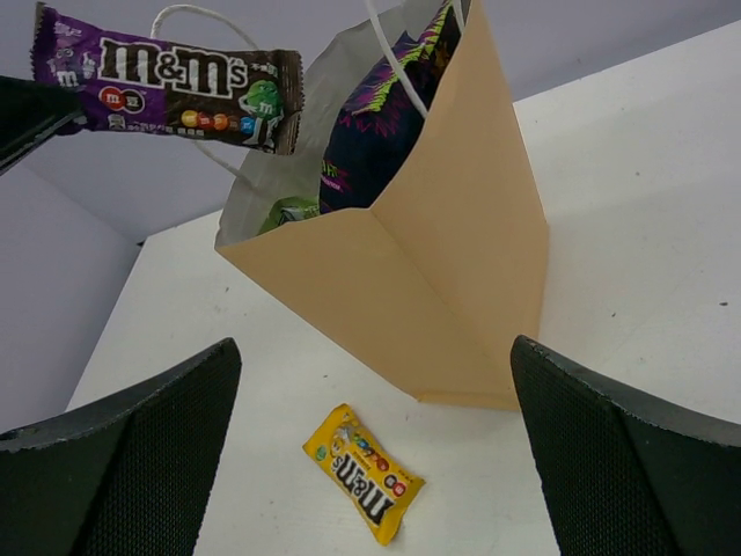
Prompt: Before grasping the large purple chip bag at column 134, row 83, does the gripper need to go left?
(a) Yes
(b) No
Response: a

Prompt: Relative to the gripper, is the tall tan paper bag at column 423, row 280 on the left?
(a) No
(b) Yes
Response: a

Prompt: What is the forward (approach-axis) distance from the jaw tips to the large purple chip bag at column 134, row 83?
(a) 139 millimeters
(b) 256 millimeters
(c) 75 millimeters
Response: a

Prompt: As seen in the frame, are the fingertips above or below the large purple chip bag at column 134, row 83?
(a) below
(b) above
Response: a

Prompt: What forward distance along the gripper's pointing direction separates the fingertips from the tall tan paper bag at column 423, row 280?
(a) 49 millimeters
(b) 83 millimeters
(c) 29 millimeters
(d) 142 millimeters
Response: b

